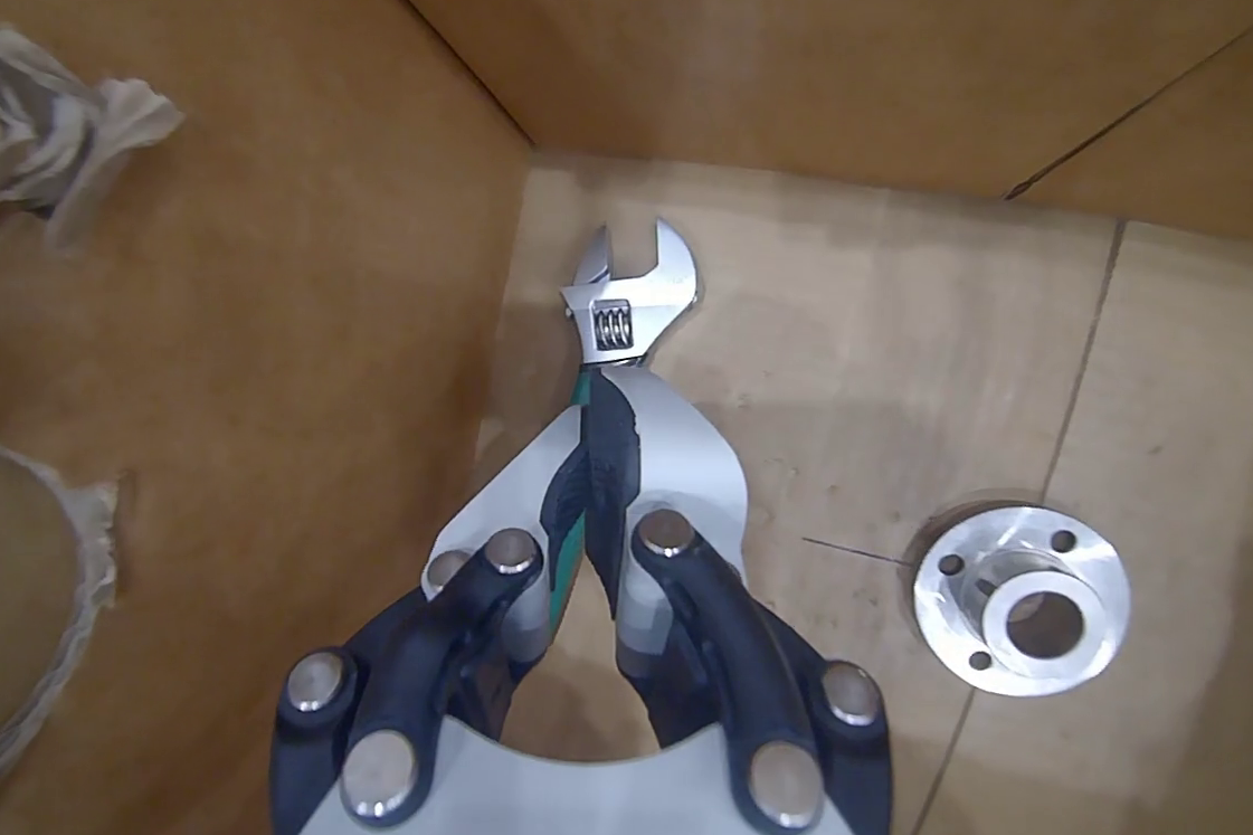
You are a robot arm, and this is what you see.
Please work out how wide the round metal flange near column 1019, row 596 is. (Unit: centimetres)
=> 6 centimetres
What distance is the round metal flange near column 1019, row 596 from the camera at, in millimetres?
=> 129 millimetres
